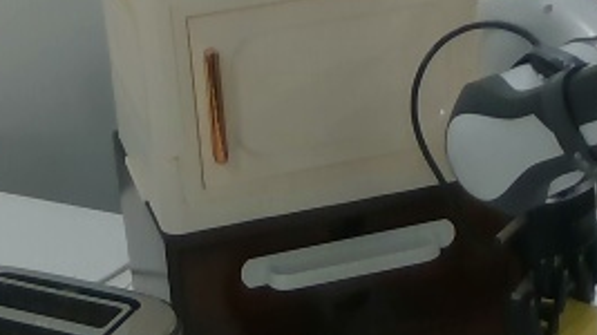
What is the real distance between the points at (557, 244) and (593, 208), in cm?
4.2
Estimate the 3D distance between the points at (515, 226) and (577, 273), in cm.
8.5
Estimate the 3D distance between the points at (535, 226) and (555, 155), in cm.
22.4
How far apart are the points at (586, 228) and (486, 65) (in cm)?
16.8
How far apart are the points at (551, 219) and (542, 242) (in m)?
0.023
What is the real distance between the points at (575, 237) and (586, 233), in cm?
1.1
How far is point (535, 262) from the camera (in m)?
1.146
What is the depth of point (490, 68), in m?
1.059
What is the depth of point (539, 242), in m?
1.132
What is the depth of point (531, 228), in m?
1.129
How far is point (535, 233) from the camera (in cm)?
112.9
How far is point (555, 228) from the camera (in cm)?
111.9
